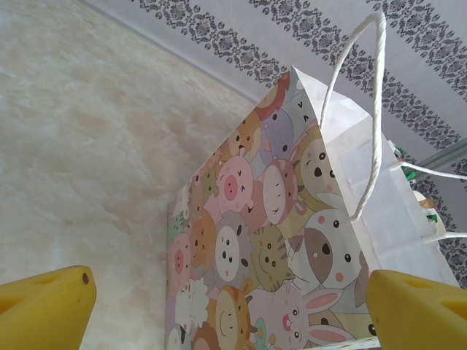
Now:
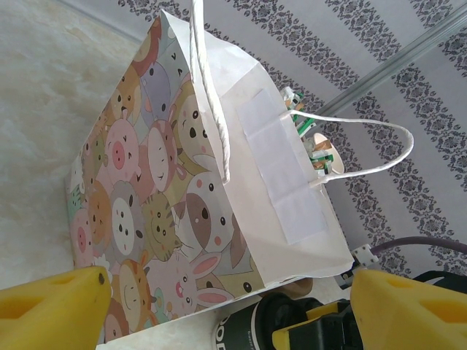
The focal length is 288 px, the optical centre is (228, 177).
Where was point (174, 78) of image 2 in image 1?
[298, 123]
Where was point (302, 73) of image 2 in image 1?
[393, 129]
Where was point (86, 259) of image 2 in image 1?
[181, 281]
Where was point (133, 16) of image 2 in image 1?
[237, 71]
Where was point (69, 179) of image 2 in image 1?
[173, 205]
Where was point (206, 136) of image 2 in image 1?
[333, 176]
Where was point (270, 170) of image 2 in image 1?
[375, 220]
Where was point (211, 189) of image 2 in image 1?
[335, 226]
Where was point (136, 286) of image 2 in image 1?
[235, 313]
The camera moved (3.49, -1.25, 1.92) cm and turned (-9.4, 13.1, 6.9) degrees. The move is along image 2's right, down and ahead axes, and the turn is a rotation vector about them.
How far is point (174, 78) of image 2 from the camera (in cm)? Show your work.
In image 1: (298, 123)
Lens distortion: small
Corrected for the turn = (298, 123) rotated by (9.4, -13.1, -6.9) degrees = (223, 70)
Shift in x = 223 − 174 = 49 px
Pixels from centre = 223 − 228 = -5 px
Depth = (focal length × move right − pixels from centre × move ahead) ÷ shift = (288 × 3.49 − (-5) × 1.92) ÷ 49 = (1005.12 − (-9.6)) ÷ 49 = 1014.72 ÷ 49 = 20.7 cm
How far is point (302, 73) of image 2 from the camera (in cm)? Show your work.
In image 1: (393, 129)
Lens distortion: small
Corrected for the turn = (393, 129) rotated by (9.4, -13.1, -6.9) degrees = (311, 71)
Shift in x = 311 − 302 = 9 px, too small to triangulate
Depth ≈ 85.7 cm
